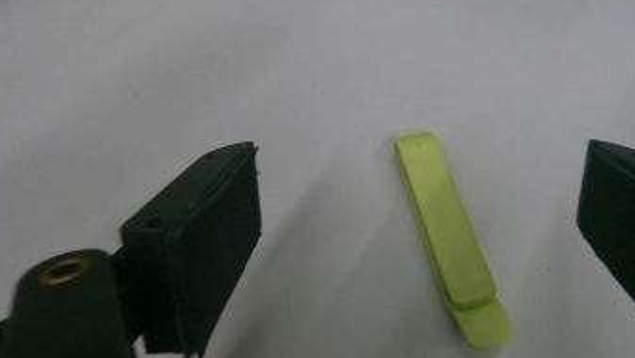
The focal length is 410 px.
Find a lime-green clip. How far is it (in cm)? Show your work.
Location: (453, 240)
Edges: (426, 249), (474, 230)
Size in the image = √((474 - 426)² + (249 - 230)²) = 52 px
Real size ≈ 1.4 cm
Depth = focal length · real size / size in the image = 410 · 1.4 / 52 = 11.0 cm
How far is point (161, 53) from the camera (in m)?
0.150
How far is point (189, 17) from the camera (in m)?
0.160
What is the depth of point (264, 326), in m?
0.109
